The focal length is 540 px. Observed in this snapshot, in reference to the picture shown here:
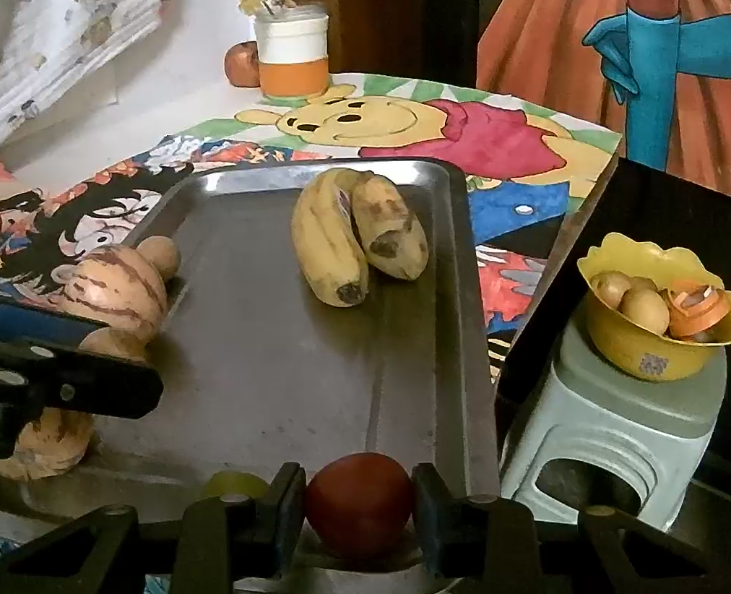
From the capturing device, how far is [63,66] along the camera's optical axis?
438 millimetres

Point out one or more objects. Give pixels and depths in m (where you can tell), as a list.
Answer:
- yellow scalloped bowl (659, 312): 0.534 m
- pale green stool (612, 435): 0.585 m
- dark red round fruit (360, 504): 0.126 m
- small green fruit (233, 485)

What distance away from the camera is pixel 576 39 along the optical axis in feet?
2.104

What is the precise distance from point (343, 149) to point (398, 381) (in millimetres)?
271

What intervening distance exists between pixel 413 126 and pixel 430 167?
147 millimetres

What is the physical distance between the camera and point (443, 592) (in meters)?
0.134

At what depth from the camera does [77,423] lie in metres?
0.170

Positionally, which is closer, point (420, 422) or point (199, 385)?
point (420, 422)

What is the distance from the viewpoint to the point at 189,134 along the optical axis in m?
0.488

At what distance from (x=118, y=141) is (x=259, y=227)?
27.6 cm

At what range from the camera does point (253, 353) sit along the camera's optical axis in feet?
0.773

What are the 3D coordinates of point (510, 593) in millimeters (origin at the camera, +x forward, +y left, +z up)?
(61, -19, -38)

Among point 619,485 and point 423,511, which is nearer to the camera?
point 423,511

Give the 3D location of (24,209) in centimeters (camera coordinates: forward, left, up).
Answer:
(38.3, 28.2, 8.0)

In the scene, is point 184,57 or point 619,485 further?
point 619,485

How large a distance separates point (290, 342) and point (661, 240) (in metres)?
0.674

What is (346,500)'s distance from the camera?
12.7cm

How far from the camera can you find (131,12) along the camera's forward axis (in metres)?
0.480
